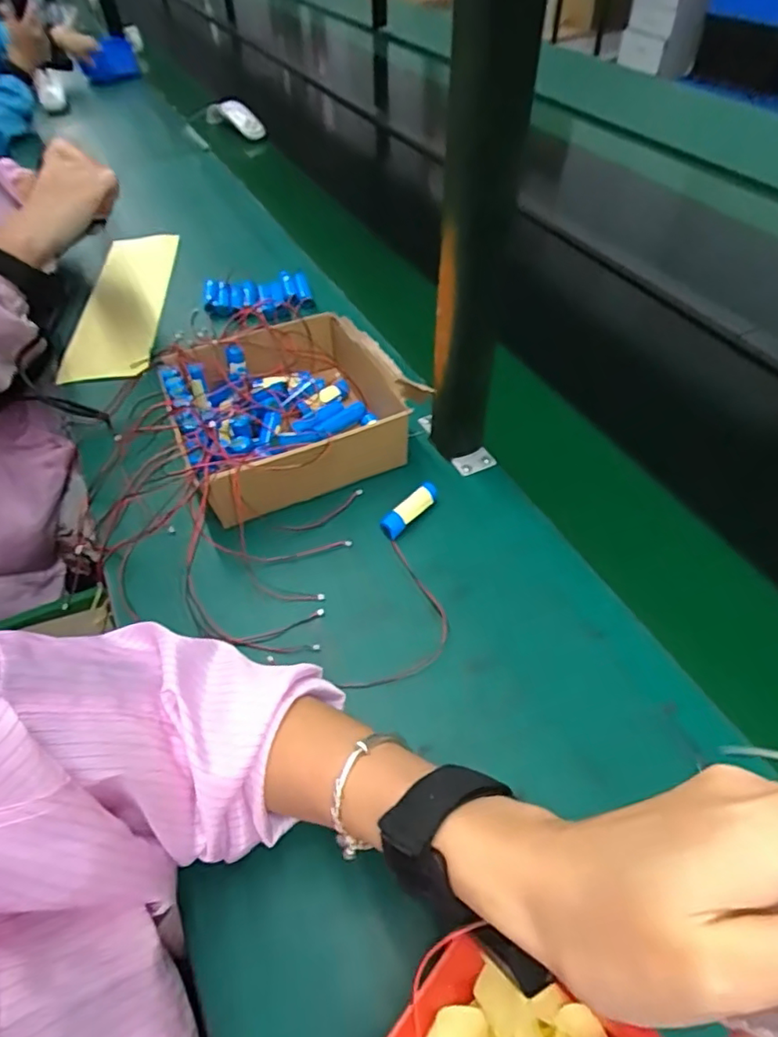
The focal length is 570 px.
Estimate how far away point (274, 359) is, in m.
0.544
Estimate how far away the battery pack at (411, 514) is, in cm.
53.5
